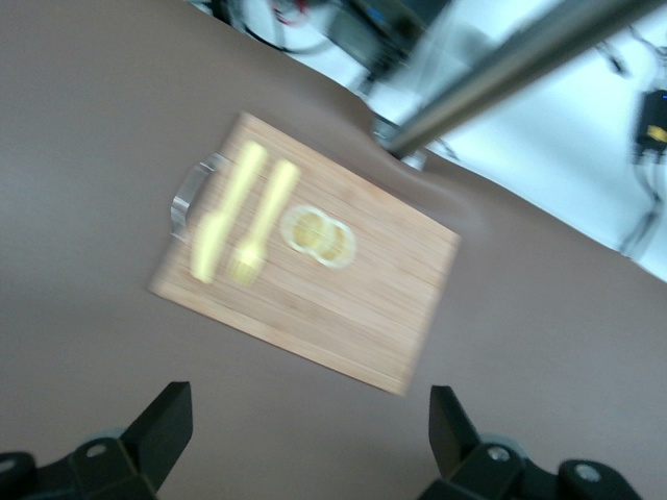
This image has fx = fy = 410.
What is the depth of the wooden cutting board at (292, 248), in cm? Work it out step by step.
Real size ≈ 33.3 cm
Opposite edges: (199, 202), (431, 318)
Apparent size = √((431 - 199)² + (318 - 202)²) = 259 px
Distance from the camera = focal length × real size / apparent size = 410 × 33.3 / 259 = 52.7 cm
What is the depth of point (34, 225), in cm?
41.1
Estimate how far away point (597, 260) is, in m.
0.679
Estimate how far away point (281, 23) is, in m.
0.516
